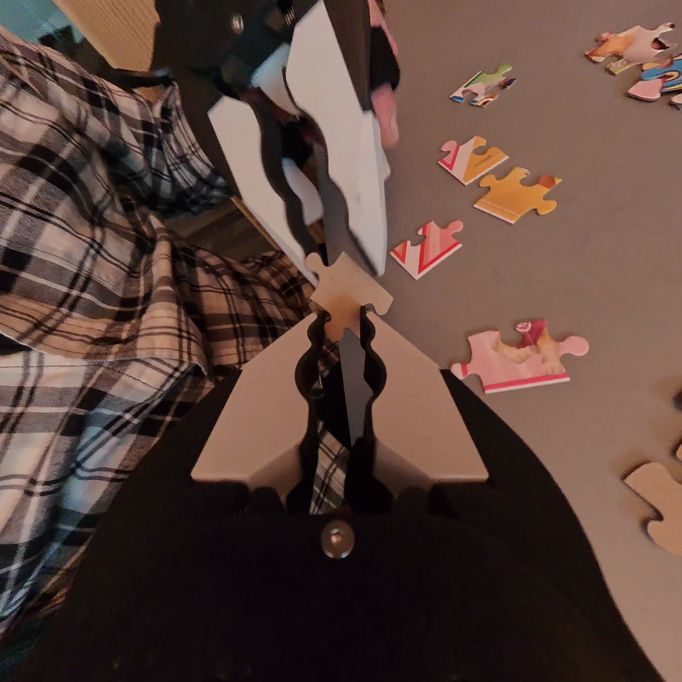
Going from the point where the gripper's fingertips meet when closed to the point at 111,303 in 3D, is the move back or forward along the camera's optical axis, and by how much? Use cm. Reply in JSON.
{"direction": "forward", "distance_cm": 3.2}

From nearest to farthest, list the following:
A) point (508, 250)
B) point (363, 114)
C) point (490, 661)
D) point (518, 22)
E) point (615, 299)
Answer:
point (490, 661) < point (363, 114) < point (615, 299) < point (508, 250) < point (518, 22)

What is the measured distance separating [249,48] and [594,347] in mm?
207

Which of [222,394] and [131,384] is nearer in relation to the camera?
[222,394]

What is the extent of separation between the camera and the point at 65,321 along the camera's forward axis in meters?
0.157

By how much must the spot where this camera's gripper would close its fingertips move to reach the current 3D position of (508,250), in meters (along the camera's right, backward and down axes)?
(0.102, -0.023, -0.041)

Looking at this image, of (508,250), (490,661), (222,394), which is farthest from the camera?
(508,250)

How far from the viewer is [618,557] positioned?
10.9 cm

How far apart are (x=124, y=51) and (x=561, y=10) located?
595 mm

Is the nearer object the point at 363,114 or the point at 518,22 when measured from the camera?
the point at 363,114

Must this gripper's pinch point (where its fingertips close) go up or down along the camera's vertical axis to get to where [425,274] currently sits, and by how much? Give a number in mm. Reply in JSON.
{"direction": "up", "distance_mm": 30}

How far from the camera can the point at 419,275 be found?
0.194 meters

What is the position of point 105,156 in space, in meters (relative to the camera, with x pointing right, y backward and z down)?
(-0.221, -0.268, -0.173)

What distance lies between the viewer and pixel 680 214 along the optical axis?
0.145m

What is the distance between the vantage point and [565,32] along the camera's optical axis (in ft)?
0.744

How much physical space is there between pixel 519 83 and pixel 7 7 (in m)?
4.029

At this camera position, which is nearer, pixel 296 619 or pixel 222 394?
pixel 296 619

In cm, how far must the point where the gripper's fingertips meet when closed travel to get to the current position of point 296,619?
12.4

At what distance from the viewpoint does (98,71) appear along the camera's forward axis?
850 mm

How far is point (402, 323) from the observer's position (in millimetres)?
186

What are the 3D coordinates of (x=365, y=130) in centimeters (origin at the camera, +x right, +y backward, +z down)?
(1.0, -11.5, -8.5)

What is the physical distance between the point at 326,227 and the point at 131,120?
0.736 ft

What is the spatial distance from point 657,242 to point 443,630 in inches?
7.88

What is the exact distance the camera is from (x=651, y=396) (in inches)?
4.83

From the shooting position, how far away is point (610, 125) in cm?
18.0

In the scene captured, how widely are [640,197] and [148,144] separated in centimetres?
40.2

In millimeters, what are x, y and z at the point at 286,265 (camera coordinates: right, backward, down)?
(-75, -393, -104)
